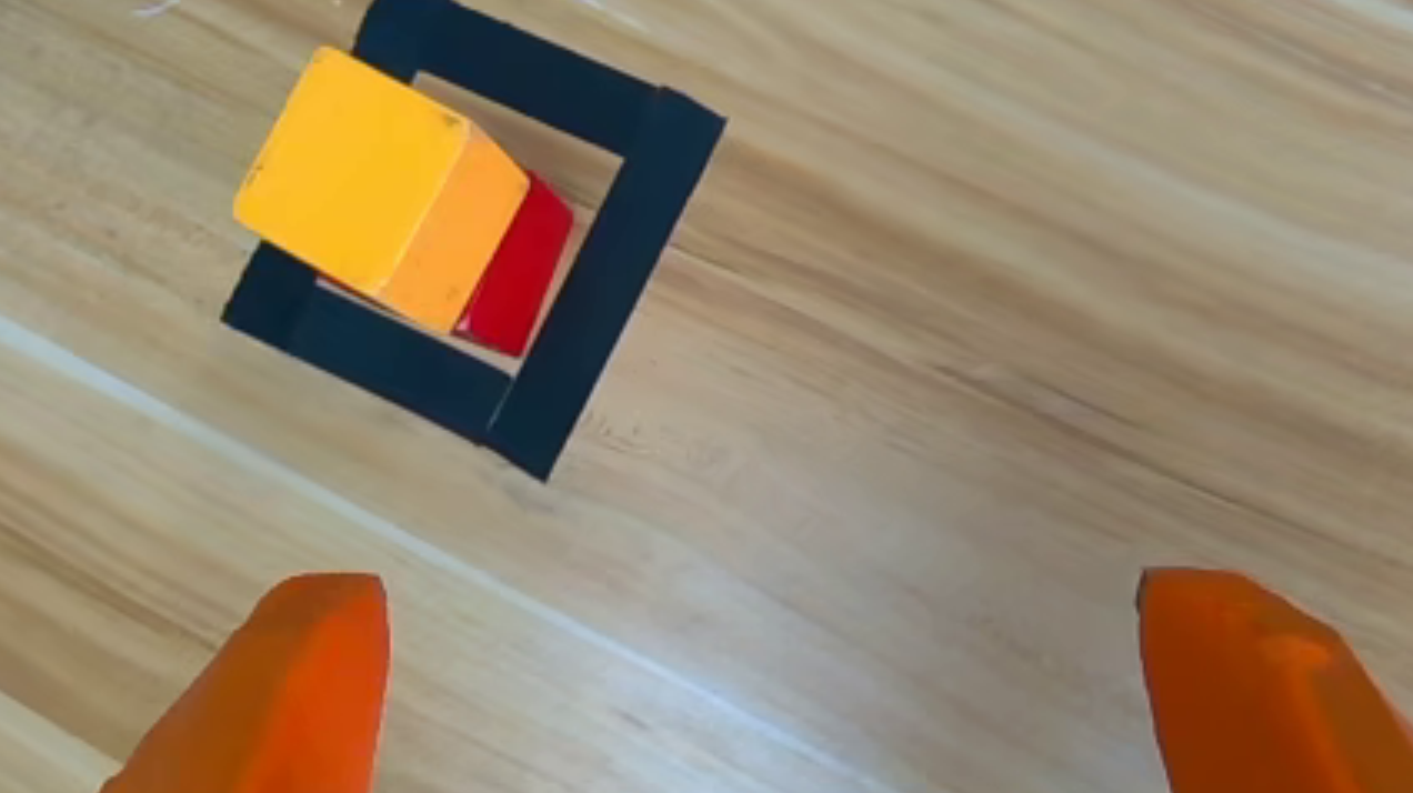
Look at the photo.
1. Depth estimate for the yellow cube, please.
25.8 cm
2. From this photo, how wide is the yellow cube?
4.9 cm
